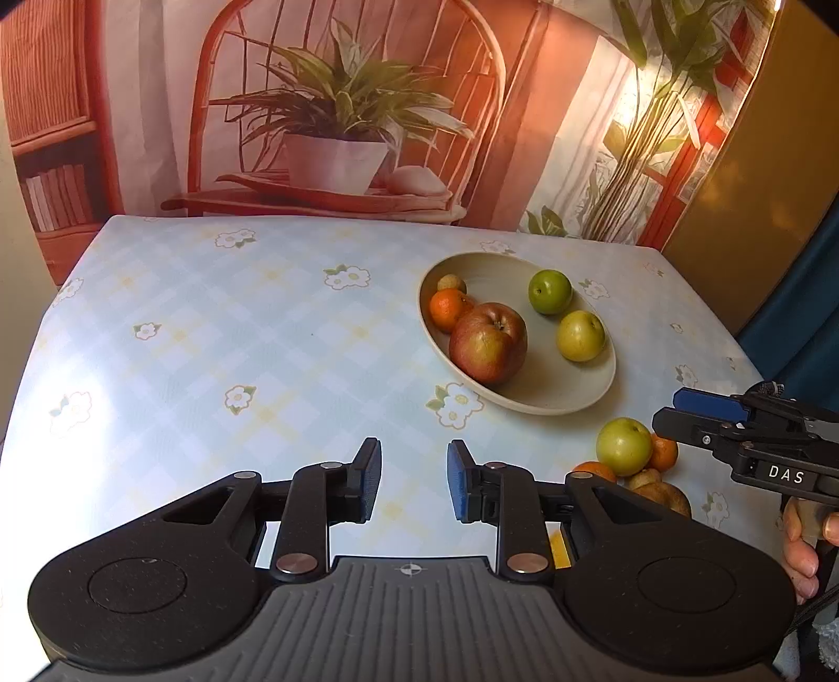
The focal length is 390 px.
Not the length, the width: how wide is the red apple in mm? Just the number.
60
Compute the depth of the red apple in camera coordinates. Report lengths in mm. Just the number.
269
Need depth of the cream plate from the camera. Report lengths in mm. Just the number.
326
